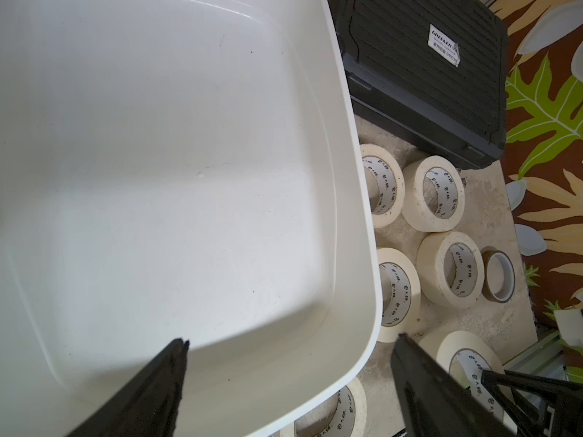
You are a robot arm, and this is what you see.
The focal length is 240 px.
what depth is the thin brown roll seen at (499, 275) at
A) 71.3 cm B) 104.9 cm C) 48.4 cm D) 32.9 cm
C
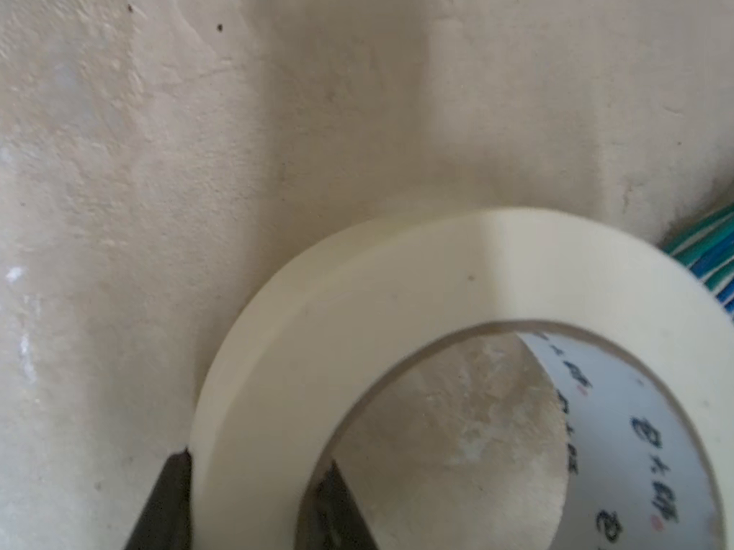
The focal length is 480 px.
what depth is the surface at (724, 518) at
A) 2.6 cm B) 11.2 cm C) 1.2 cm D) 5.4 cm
B
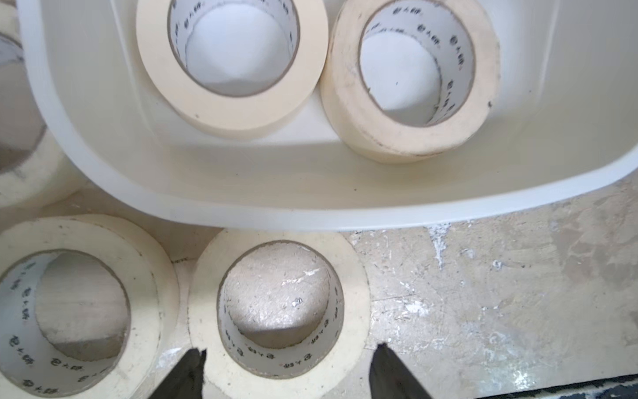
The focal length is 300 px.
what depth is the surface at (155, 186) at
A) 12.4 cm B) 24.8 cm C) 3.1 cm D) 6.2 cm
A
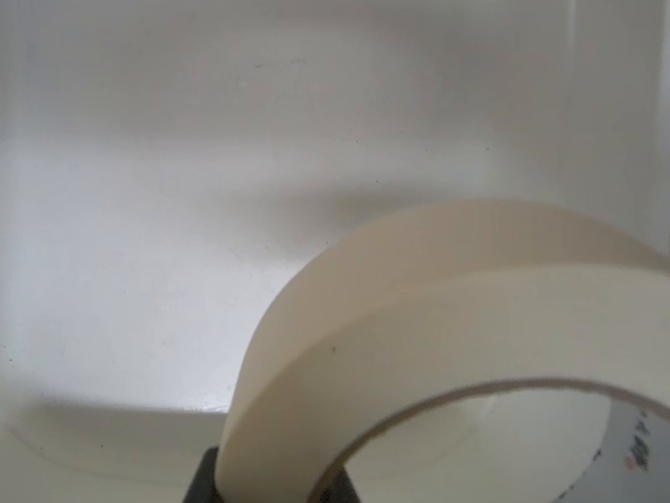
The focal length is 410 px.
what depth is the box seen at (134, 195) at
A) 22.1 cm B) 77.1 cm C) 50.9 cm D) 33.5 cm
A
